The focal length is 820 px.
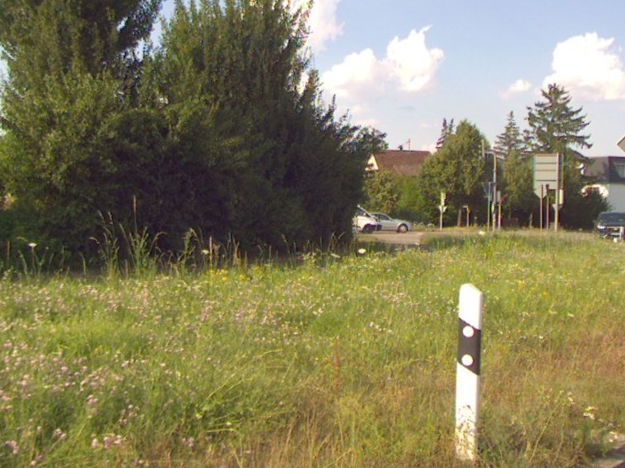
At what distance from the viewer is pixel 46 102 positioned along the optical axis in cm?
1596

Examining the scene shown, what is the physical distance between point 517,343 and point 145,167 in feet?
35.4

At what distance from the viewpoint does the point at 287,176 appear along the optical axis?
25.6 metres

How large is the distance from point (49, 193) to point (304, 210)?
936 centimetres

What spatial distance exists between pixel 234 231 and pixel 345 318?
1342cm

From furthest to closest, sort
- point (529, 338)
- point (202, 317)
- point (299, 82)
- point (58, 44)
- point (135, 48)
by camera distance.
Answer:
1. point (299, 82)
2. point (135, 48)
3. point (58, 44)
4. point (529, 338)
5. point (202, 317)

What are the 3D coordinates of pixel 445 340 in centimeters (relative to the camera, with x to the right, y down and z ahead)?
(113, 88, 723)

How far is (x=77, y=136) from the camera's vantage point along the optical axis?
15.9 meters

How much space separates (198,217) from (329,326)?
1236 cm

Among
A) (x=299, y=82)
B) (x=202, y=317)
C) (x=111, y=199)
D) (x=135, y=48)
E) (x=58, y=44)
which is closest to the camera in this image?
(x=202, y=317)

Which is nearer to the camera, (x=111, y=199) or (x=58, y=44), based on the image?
(x=111, y=199)

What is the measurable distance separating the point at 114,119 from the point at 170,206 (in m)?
3.22

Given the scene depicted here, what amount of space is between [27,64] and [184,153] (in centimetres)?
513

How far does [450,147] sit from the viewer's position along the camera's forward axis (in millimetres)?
77404

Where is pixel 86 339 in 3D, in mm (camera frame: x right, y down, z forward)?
(-1716, 767, 6052)

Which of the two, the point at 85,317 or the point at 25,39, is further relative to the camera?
the point at 25,39

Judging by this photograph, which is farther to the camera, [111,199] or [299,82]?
[299,82]

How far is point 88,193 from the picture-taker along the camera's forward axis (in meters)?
15.9

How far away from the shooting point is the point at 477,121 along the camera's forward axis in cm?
7777

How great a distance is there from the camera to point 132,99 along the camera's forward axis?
1843 cm

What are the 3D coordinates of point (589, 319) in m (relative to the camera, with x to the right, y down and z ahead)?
(3.00, 0.90, 9.40)

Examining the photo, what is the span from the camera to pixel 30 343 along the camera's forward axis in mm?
6195

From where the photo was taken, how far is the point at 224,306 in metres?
7.76
